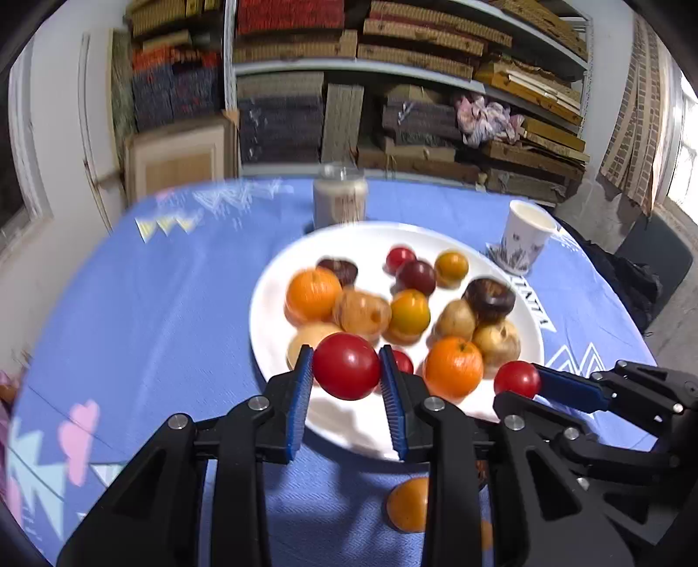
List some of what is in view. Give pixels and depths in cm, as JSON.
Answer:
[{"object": "paper cup", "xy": [525, 237], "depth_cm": 27.4}, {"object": "red tomato", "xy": [344, 355], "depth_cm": 10.9}, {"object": "orange fruit", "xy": [408, 504], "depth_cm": 11.2}, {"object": "white plate", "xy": [262, 322], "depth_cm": 19.8}, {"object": "drink can", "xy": [340, 198], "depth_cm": 28.3}]

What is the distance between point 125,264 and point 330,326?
12.29 inches

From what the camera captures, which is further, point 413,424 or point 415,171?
point 415,171

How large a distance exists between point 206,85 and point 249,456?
4.751 feet

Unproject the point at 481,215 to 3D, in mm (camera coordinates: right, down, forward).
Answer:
(247, -130, 429)

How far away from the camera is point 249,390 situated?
187mm

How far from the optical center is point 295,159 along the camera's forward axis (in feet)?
3.833

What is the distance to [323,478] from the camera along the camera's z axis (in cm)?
14.3

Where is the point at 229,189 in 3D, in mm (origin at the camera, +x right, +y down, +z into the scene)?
(-209, -177, 434)

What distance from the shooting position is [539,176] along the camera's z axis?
1065 millimetres

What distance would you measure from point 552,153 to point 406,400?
1563 mm

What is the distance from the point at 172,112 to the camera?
0.934m

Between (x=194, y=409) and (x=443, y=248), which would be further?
(x=443, y=248)

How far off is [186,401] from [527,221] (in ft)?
1.295

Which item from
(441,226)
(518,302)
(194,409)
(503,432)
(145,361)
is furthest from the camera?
(441,226)

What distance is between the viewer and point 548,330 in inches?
9.50

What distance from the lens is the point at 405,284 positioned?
24.4 centimetres

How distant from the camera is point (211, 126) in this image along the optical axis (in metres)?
0.921
